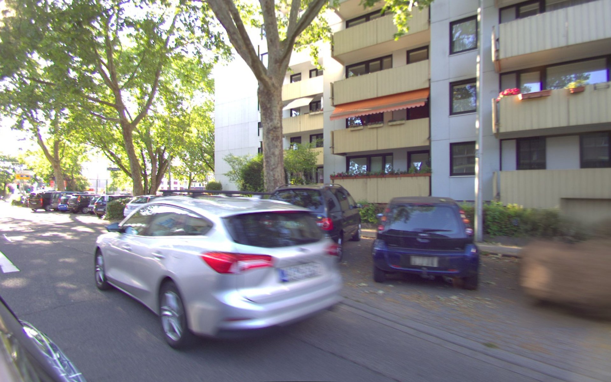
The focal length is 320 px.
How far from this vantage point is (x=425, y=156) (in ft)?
56.6

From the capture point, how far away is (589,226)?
3.59 m

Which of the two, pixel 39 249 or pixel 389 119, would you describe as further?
pixel 389 119

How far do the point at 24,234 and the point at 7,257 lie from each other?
5803mm

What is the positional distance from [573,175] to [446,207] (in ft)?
28.8

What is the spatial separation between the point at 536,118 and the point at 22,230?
20.4 meters

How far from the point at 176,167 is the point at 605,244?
233 feet

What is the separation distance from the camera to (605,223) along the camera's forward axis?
353 cm

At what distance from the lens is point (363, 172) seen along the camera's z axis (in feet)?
55.6

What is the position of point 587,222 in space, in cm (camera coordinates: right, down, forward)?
(323, 35, 358)

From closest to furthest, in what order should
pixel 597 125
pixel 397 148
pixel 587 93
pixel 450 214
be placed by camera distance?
pixel 450 214, pixel 587 93, pixel 597 125, pixel 397 148

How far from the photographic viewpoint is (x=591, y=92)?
10.6 m

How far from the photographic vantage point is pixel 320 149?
24722mm

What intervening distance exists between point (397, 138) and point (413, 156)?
214cm

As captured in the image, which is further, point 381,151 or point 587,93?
point 381,151

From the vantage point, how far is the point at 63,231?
12.5 metres

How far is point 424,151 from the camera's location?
1734 cm

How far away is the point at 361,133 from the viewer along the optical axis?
1720 cm

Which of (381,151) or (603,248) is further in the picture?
(381,151)

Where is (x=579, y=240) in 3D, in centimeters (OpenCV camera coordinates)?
(314, 56, 359)

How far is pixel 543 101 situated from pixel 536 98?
236 mm

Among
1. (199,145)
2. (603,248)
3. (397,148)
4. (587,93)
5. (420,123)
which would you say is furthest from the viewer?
(199,145)

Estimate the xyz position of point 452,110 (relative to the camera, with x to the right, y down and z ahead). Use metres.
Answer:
(7.01, -3.55, 14.71)
